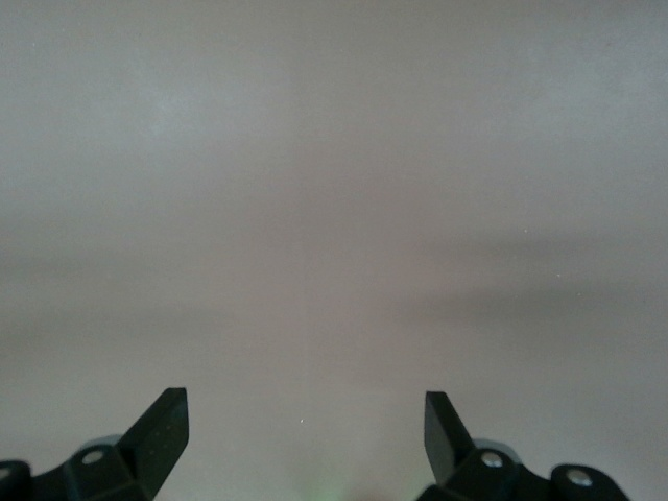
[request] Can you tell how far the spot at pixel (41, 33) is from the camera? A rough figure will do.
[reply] 50 centimeters
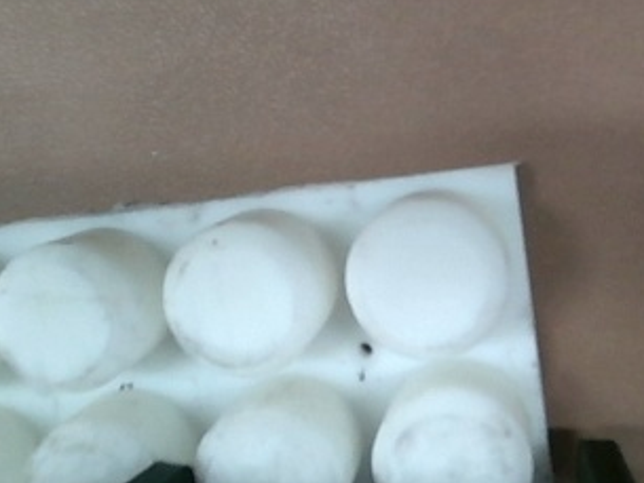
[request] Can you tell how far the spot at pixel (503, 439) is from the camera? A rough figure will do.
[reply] 13 centimeters
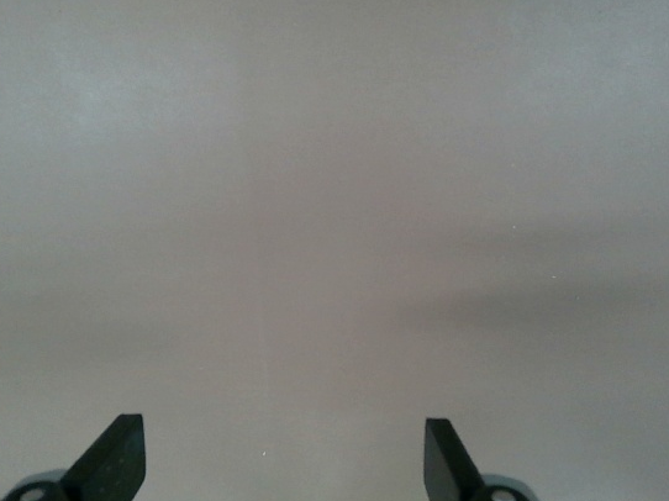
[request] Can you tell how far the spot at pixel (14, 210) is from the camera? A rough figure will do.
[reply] 55 centimeters
